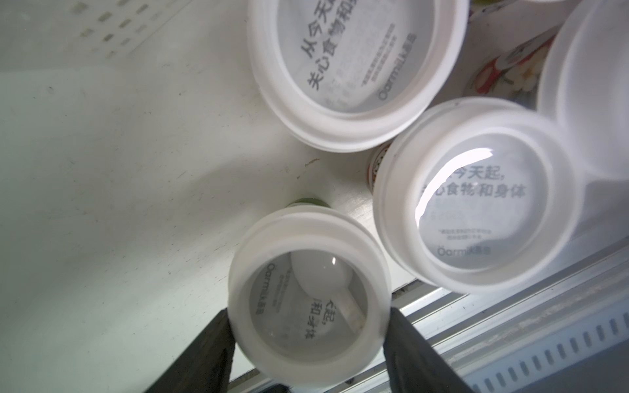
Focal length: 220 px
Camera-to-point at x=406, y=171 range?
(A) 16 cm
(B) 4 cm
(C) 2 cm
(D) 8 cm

D

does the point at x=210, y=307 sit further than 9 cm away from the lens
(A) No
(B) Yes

B

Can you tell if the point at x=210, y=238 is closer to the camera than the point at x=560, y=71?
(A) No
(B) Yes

A

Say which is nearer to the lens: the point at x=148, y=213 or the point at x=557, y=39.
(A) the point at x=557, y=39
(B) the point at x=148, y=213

A

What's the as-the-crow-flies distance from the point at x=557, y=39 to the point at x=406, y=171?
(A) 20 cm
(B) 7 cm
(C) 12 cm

B

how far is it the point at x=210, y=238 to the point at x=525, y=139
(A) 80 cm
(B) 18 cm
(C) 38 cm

B

